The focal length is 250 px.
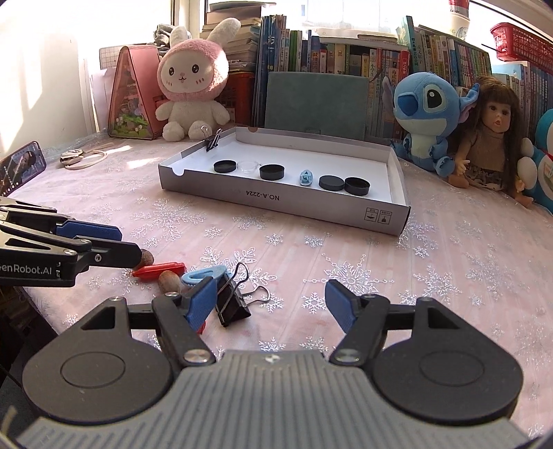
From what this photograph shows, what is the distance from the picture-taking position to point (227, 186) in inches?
11.04

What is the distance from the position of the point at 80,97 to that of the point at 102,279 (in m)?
0.591

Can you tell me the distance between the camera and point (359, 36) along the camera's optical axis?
1.466 ft

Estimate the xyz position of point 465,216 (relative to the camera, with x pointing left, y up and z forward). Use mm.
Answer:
(-265, 4, 283)

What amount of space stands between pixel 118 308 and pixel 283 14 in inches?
24.98

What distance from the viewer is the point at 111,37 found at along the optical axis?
0.504 meters

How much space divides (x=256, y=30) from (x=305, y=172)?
445mm

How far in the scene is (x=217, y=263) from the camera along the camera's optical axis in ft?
0.695

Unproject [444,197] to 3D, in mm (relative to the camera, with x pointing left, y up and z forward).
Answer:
(-258, 34, 327)

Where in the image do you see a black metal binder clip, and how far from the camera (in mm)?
(233, 301), 161 mm

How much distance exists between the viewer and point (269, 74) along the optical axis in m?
0.499

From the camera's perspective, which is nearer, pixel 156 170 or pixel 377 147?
pixel 156 170

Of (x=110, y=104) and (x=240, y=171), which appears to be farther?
(x=110, y=104)

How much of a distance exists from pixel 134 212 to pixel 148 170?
0.435 ft

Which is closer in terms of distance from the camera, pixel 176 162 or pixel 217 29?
pixel 176 162

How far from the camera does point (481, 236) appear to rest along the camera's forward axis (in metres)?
0.245

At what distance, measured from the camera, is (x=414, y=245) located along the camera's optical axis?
0.234 metres

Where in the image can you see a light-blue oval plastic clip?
(202, 275)

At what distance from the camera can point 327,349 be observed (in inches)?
5.76
